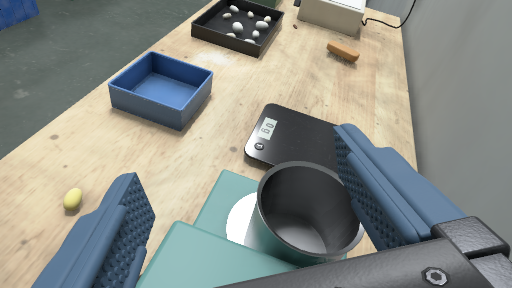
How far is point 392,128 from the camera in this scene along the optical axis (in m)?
0.696

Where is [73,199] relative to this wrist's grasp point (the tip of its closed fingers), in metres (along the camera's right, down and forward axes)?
(-0.234, 0.059, 0.258)

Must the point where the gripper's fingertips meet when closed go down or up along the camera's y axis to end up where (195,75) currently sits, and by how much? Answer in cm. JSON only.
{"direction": "up", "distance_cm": 15.7}

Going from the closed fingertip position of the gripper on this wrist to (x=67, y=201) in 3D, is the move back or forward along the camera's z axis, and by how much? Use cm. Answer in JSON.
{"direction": "forward", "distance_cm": 25.5}

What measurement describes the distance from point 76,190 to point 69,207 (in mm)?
25

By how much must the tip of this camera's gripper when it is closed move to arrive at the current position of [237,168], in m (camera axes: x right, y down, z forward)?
(-0.024, 0.027, 0.375)

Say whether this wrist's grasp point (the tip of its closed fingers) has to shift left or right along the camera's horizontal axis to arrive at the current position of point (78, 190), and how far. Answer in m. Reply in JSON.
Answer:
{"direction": "left", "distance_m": 0.235}

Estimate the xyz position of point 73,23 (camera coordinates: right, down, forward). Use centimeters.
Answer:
(-145.4, -96.0, 246.7)

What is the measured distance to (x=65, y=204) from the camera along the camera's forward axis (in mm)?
406

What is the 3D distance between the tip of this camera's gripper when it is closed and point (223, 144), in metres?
0.412

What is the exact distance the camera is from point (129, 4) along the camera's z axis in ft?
9.469

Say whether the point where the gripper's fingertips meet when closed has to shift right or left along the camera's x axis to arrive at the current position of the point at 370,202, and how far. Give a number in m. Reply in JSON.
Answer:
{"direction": "right", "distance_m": 0.049}

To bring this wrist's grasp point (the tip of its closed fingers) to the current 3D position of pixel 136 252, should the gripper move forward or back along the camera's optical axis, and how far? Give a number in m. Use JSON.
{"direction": "back", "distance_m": 0.023}

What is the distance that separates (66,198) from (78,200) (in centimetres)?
1.4

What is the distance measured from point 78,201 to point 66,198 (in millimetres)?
15

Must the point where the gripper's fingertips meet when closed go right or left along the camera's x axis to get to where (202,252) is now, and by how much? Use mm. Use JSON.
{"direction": "left", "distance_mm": 40}

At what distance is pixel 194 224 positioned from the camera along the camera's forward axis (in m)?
0.390

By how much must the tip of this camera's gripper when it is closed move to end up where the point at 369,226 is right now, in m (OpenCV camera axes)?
(0.050, 0.016, -0.038)

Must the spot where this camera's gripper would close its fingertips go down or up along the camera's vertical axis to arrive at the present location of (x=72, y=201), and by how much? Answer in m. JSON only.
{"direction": "down", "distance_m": 0.062}

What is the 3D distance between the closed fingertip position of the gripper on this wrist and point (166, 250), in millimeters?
161
